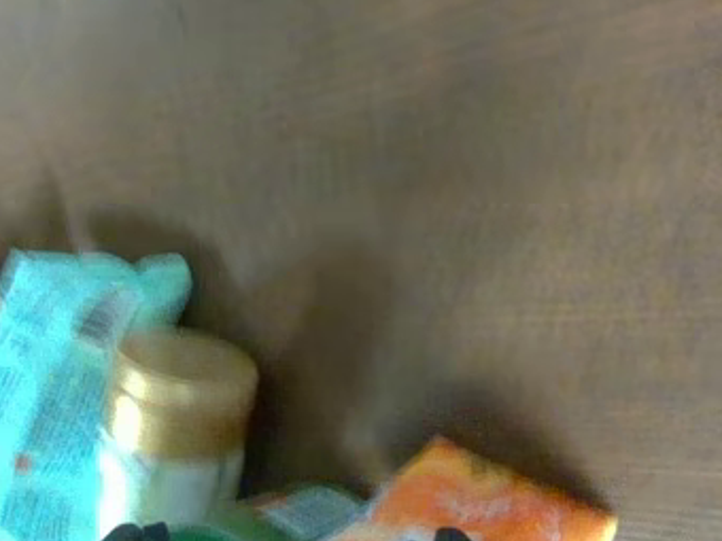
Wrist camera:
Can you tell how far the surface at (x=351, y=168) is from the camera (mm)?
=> 228mm.
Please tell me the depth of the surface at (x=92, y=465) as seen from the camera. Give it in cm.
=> 22.6cm.
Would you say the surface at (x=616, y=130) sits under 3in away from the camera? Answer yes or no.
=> No.
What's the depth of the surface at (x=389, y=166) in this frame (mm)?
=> 221mm.
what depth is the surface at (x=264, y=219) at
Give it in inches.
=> 9.6in.
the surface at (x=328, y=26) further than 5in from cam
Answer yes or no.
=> Yes.
